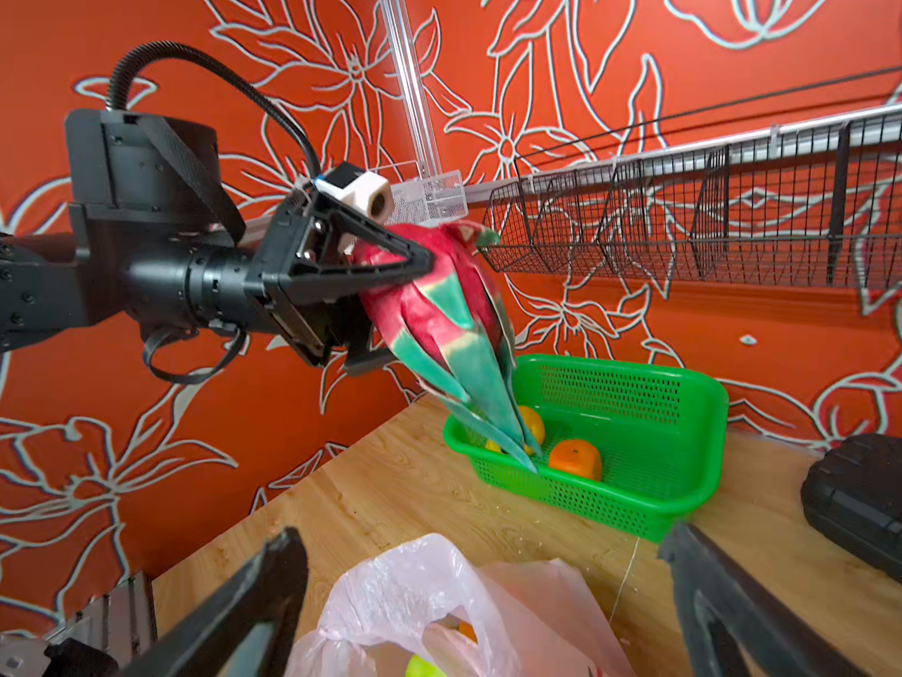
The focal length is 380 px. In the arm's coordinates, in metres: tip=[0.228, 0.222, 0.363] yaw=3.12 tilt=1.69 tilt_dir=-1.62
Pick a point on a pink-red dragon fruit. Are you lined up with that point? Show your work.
Pink-red dragon fruit: at (446, 305)
Going straight down, the gripper lands: below the picture
Gap right in the picture ≈ -0.019 m
Gap up in the picture ≈ 0.148 m
Picture right, in the arm's axes = (cos(yaw), sin(yaw)) = (cos(3.12), sin(3.12)) = (-1.000, 0.022)
Picture up, in the arm's axes = (-sin(yaw), cos(yaw)) = (-0.022, -1.000)
Move = gap right × picture right + gap up × picture up = -0.019 × (-1.000, 0.022) + 0.148 × (-0.022, -1.000) = (0.016, -0.148) m
Goal = tip + move = (0.228, 0.222) + (0.016, -0.148) = (0.244, 0.074) m
Distance to move = √(0.016² + (-0.148)²) = 0.149 m
Lined up (within 0.02 m)? 0.149 ≥ 0.02, so no
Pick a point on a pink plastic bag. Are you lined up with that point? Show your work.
Pink plastic bag: at (406, 585)
Going straight down, the gripper lands: below the picture
Gap right in the picture ≈ -0.105 m
Gap up in the picture ≈ 0.146 m
Picture right, in the arm's axes = (cos(yaw), sin(yaw)) = (cos(3.12), sin(3.12)) = (-1.000, 0.022)
Picture up, in the arm's axes = (-sin(yaw), cos(yaw)) = (-0.022, -1.000)
Move = gap right × picture right + gap up × picture up = -0.105 × (-1.000, 0.022) + 0.146 × (-0.022, -1.000) = (0.102, -0.148) m
Goal = tip + move = (0.228, 0.222) + (0.102, -0.148) = (0.330, 0.074) m
Distance to move = √(0.102² + (-0.148)²) = 0.180 m
Lined up (within 0.02 m)? 0.180 ≥ 0.02, so no
